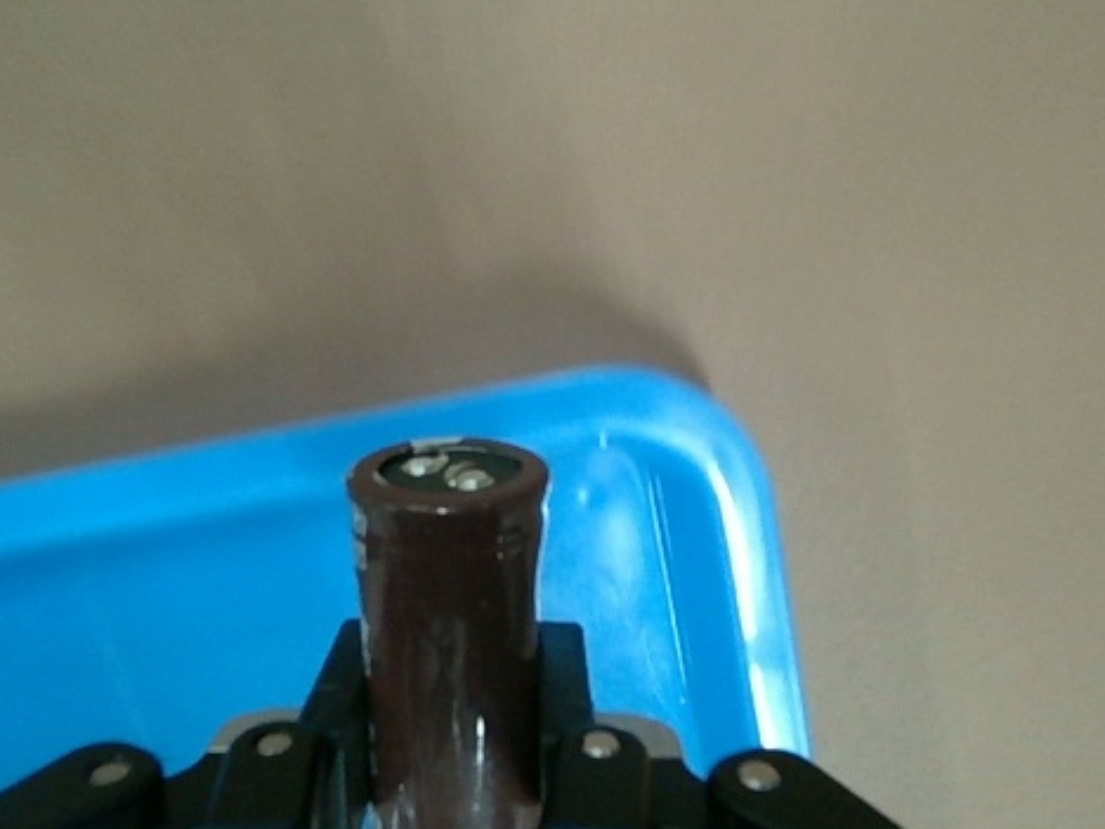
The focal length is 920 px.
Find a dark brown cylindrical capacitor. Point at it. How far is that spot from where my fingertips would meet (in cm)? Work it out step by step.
Where the fingertips would meet: pixel (460, 708), depth ≈ 16.4 cm
Dark brown cylindrical capacitor: pixel (445, 506), depth ≈ 12.0 cm
Forward = object depth - fingertip depth = 12.0 - 16.4 = -4.4 cm
Right of the fingertips ≈ 0.1 cm
Down from the fingertips ≈ -4.3 cm
Distance = √(forward² + right² + down²) = √((-4.4)² + 0.1² + (-4.3)²) = 6.2 cm
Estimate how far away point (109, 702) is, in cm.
23.8
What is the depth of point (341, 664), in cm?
14.4
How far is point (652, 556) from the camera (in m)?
0.23
